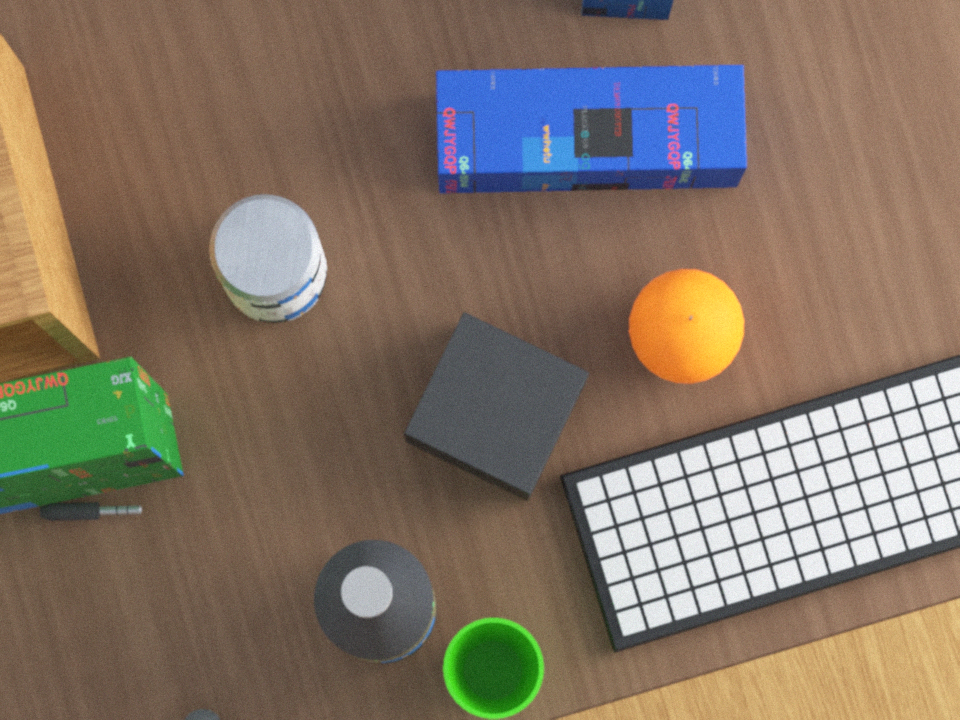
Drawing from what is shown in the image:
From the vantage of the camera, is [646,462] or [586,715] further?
[586,715]

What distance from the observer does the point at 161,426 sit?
191.8cm

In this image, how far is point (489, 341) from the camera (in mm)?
1961

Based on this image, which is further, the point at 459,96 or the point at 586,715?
the point at 586,715

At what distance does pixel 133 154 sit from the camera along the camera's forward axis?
2042 millimetres

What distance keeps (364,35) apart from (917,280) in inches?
17.07

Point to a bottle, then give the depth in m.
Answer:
[375,601], 1.703 m

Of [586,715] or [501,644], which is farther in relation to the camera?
[586,715]

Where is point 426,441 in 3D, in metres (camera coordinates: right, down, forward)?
(-0.037, 0.056, 1.952)

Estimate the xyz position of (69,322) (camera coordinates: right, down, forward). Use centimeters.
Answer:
(-27.1, -2.5, 188.3)

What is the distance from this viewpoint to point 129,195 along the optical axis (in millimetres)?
2038

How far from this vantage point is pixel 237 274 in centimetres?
192.0

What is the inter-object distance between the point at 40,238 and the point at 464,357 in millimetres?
306

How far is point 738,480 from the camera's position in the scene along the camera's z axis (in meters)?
1.997

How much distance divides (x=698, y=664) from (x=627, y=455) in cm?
15.5

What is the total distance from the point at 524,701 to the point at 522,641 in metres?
0.052

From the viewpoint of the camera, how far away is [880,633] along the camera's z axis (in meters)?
2.630

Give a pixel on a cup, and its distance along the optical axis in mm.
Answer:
[493, 668], 1993 mm

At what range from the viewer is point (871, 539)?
1992 millimetres
